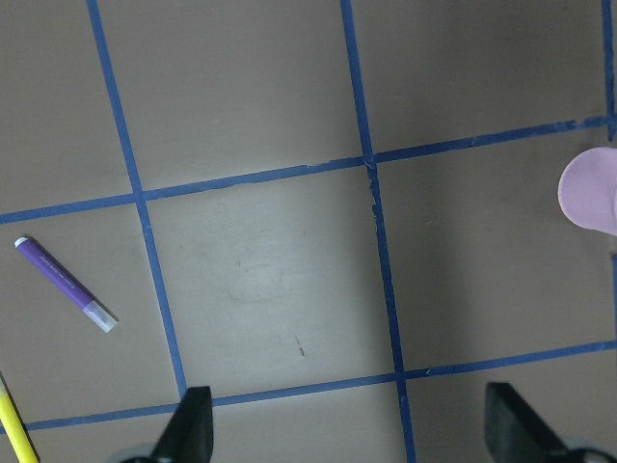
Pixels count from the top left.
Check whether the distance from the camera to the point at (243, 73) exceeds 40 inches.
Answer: No
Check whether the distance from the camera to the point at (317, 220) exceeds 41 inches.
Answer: No
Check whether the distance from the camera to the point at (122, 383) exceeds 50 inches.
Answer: No
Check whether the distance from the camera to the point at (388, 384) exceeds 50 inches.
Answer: No
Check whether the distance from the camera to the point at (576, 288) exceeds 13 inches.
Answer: Yes
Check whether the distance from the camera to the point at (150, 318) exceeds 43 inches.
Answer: No
